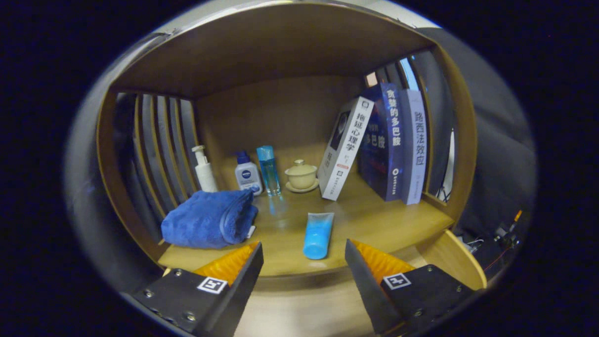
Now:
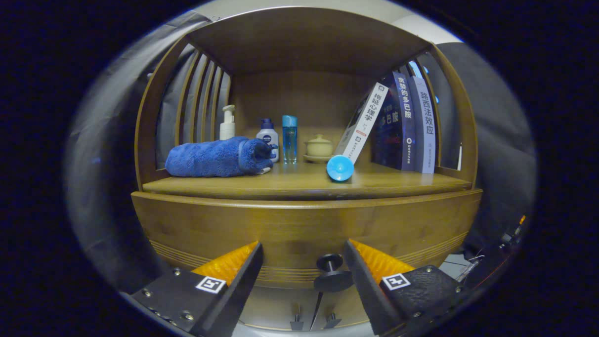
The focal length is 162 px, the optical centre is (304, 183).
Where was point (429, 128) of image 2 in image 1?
[420, 158]
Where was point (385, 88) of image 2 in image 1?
[370, 104]
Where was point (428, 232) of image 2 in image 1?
hidden
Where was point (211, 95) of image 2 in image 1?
[174, 139]
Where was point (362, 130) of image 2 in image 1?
[344, 162]
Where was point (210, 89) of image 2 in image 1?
[170, 134]
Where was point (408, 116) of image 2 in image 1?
[396, 143]
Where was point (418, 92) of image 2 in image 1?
[412, 111]
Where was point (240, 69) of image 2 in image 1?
[200, 92]
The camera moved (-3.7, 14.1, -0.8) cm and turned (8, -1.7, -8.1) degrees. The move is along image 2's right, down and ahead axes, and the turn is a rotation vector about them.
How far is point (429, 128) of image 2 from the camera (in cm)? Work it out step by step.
In image 1: (420, 158)
Lens distortion: too large to triangulate
Depth ≈ 23.8 cm
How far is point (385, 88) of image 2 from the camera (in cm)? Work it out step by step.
In image 1: (370, 104)
Lens distortion: too large to triangulate
Depth ≈ 28.8 cm
